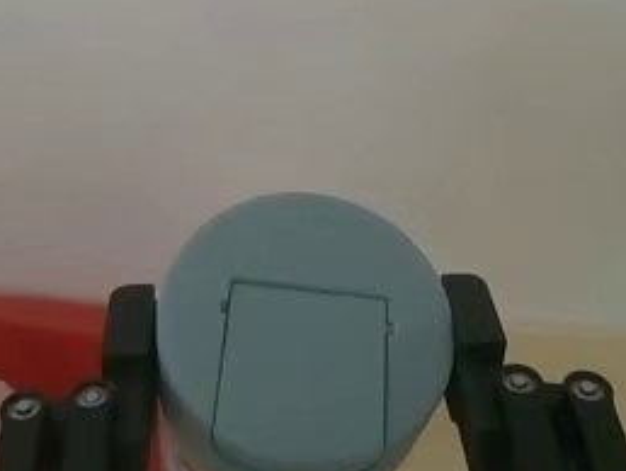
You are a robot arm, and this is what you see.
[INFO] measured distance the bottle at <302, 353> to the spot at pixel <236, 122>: 185 mm.
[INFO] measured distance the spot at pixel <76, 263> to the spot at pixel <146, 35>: 137 mm.
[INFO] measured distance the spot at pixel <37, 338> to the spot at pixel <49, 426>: 283 mm.
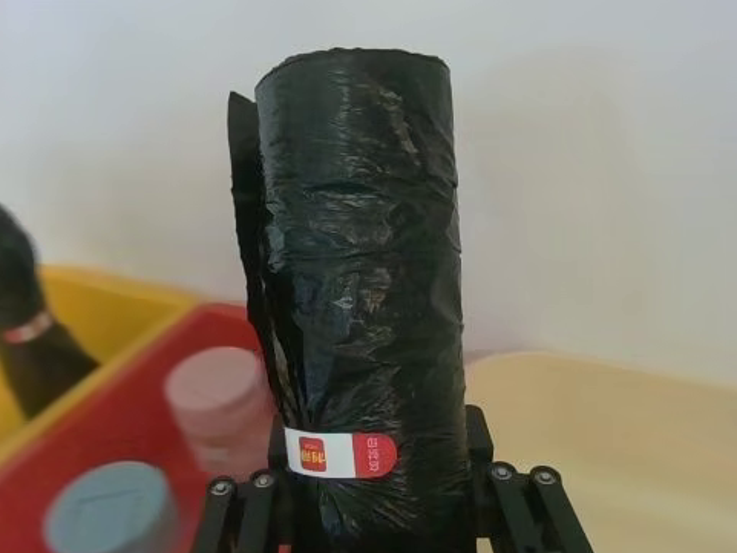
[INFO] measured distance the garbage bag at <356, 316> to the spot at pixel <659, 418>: 232 mm.
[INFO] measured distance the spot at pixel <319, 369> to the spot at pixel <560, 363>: 210 mm.
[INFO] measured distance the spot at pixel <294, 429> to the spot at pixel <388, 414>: 23 mm.
